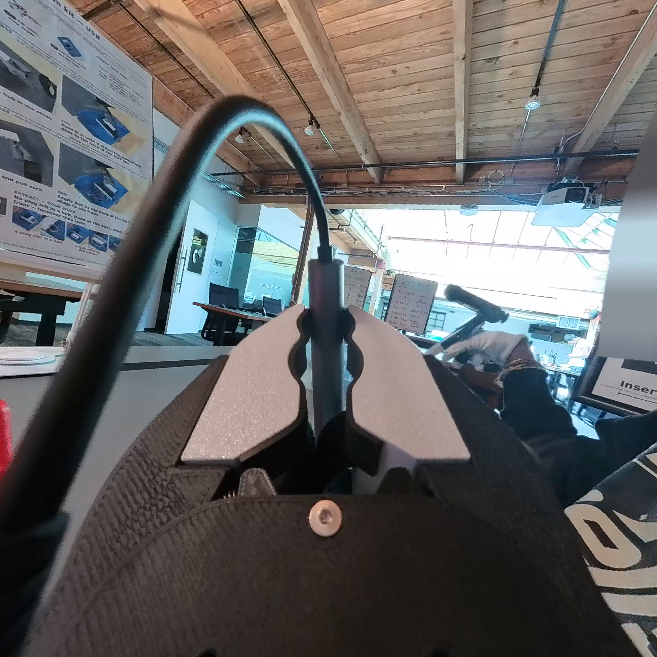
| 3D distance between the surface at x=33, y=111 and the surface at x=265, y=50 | 3.6 meters |
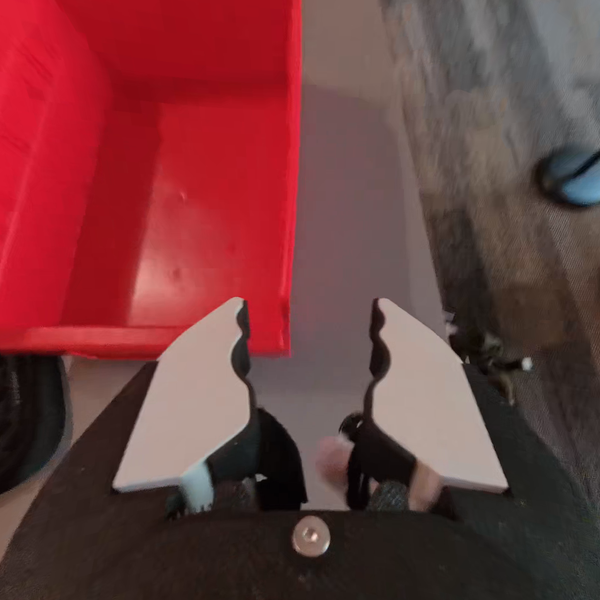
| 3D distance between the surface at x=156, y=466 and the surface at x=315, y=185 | 0.3 meters |
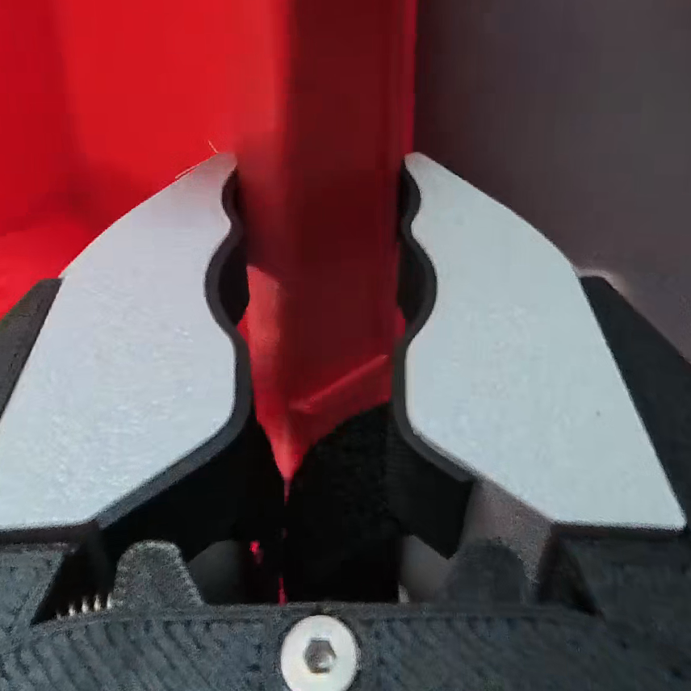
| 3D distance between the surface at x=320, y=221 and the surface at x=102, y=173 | 0.2 meters |
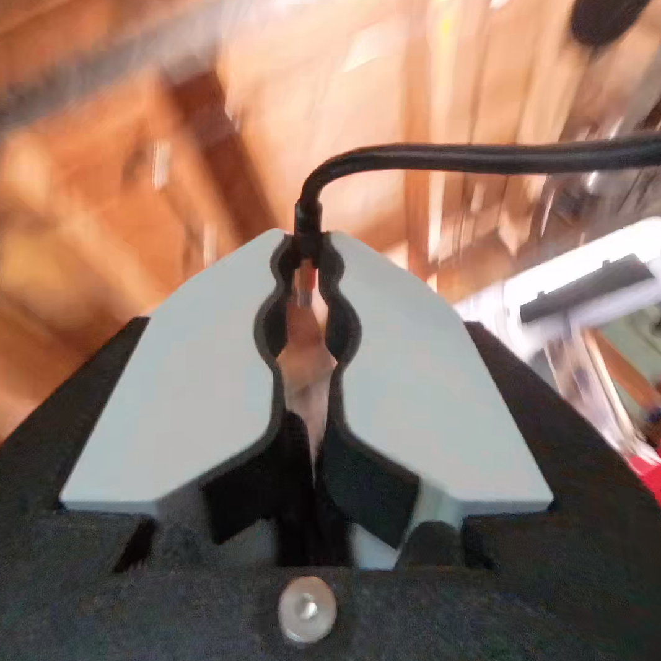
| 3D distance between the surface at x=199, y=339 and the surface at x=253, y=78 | 3.0 meters |
